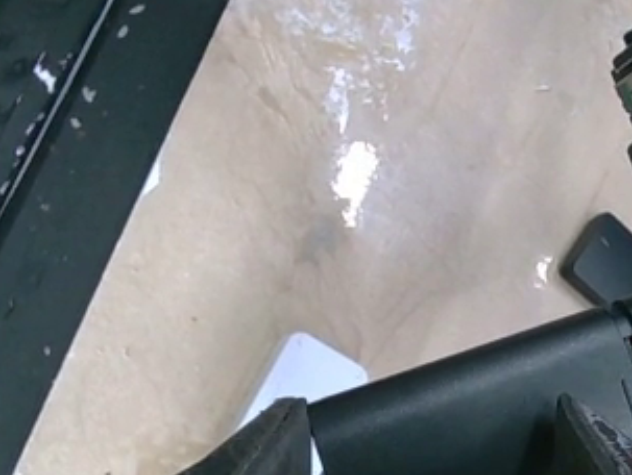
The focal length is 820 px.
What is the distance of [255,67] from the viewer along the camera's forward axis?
1.134ft

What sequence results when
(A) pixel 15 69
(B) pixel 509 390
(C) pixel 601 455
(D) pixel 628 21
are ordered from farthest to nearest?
1. (D) pixel 628 21
2. (A) pixel 15 69
3. (B) pixel 509 390
4. (C) pixel 601 455

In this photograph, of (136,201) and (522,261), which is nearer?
(136,201)

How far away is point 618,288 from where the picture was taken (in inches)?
14.12

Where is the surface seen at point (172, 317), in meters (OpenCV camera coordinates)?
(-0.052, 0.030, 0.314)

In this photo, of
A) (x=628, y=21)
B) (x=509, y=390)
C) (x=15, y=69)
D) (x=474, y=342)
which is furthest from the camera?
(x=628, y=21)

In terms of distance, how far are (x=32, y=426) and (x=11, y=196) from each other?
0.266 feet

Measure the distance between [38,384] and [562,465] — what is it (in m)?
0.217

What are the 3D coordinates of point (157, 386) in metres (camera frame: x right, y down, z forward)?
(-0.057, 0.055, 0.307)

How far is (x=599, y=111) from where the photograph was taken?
0.392 metres

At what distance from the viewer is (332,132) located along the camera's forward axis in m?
0.349

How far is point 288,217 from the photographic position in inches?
13.19

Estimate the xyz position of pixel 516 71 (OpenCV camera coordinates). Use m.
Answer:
(0.094, -0.077, 0.382)

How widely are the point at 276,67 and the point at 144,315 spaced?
0.114 meters

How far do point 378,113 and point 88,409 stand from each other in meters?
0.166

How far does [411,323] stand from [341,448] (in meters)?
0.202

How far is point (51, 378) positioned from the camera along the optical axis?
11.76 inches

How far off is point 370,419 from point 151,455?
17.8cm

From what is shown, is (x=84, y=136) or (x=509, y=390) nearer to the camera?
(x=509, y=390)

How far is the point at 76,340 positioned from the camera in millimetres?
303

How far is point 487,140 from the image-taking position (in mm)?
369

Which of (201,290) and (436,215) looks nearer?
(201,290)

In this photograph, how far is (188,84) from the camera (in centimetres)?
33.9
